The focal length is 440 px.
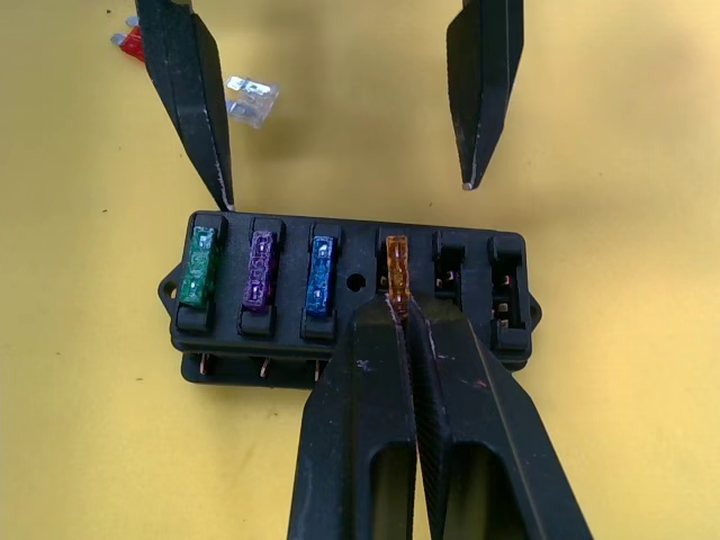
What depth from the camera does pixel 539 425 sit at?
62 mm

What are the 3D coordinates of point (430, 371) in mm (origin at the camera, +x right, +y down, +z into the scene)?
(11, 17, 67)

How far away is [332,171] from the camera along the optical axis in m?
0.15

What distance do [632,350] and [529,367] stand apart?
0.04 m

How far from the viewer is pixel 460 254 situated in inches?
4.66

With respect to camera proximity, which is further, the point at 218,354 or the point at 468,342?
the point at 218,354

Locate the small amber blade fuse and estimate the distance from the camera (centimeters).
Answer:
(396, 263), 11.0 centimeters

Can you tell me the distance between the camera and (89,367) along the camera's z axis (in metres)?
0.13

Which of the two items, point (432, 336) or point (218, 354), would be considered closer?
point (432, 336)

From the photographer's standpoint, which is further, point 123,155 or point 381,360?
point 123,155

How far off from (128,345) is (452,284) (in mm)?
95

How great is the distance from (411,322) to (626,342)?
97 mm

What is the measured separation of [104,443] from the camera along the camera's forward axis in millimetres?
120

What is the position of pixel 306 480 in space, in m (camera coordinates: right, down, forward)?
(-0.006, 0.028, 0.055)

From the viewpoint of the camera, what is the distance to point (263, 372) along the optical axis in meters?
0.12

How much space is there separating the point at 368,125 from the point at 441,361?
0.377 ft

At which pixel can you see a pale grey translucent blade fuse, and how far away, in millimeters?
(252, 99), 152 millimeters

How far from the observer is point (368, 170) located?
0.16 m

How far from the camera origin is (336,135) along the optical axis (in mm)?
159
